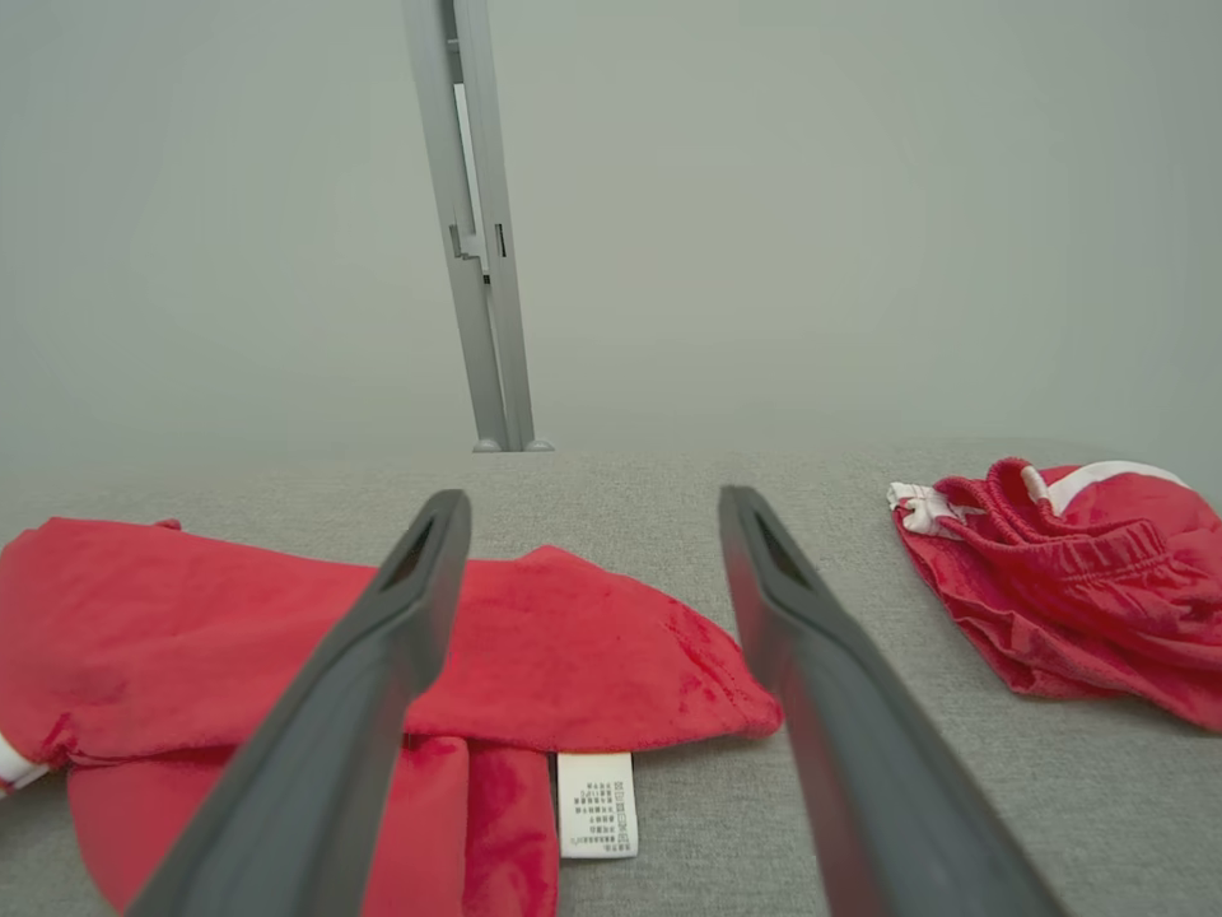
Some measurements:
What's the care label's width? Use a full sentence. Side to side, the width of the care label is about 0.025 m.
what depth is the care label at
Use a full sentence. The distance between the camera and the care label comes out to 0.215 m.
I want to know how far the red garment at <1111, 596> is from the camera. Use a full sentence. The red garment at <1111, 596> appears at a camera distance of 0.231 m.
